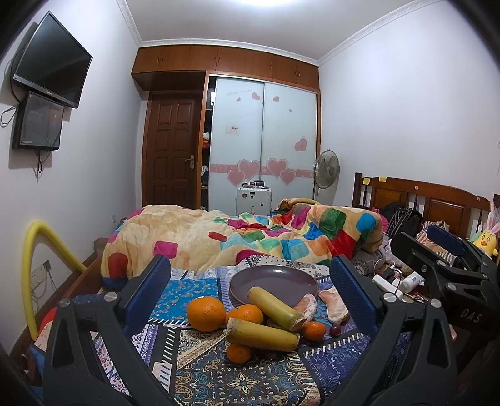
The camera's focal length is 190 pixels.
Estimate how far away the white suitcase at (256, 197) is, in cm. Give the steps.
True size: about 36.2 cm
Edge pixels: (236, 197), (271, 197)
Apparent size = 271 - 236 = 35 px
Distance from the camera = focal length * true size / apparent size = 190 * 36.2 / 35 = 196.5 cm
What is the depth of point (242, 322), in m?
0.219
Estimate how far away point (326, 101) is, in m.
2.195
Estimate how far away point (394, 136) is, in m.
1.226
